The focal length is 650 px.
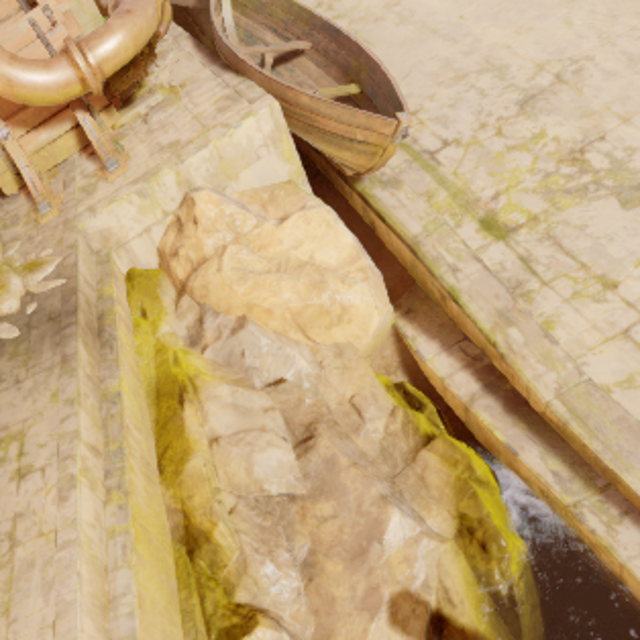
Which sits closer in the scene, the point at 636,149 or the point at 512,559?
the point at 512,559

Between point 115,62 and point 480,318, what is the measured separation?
5.48 m

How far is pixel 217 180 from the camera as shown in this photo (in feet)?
27.6

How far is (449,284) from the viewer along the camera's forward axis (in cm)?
765

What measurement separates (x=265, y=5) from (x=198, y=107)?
9.93 ft

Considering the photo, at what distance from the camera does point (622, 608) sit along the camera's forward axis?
20.6 ft

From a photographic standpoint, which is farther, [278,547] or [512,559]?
[512,559]

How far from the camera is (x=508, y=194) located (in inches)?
324

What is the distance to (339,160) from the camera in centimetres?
883

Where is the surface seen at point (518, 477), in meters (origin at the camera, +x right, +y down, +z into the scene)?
(2.02, 1.69, 6.98)

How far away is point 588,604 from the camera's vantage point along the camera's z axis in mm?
6411

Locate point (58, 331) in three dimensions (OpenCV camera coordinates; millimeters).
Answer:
(-2683, 125, 6402)

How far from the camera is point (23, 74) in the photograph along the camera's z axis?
8.09m

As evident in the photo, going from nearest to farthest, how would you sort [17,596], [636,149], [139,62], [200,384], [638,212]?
[17,596], [200,384], [638,212], [636,149], [139,62]

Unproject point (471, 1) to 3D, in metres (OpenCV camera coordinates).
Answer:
(2.04, -4.43, 10.72)

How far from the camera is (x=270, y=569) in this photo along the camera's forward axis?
5.58m

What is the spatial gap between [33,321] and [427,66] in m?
6.53

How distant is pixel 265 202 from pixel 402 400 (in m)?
3.01

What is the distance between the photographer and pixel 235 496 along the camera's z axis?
6.07 metres

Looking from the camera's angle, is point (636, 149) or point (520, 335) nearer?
point (520, 335)

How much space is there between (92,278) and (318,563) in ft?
13.8

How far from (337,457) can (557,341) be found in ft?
8.12

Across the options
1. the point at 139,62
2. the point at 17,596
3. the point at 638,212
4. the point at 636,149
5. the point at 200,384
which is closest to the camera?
the point at 17,596
